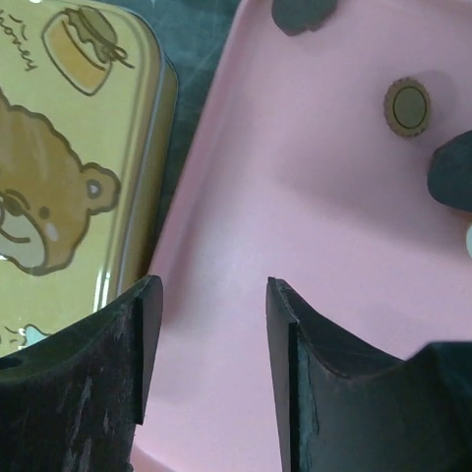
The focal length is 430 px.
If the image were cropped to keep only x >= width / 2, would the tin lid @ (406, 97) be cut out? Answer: no
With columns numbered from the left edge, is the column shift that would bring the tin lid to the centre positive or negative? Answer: negative
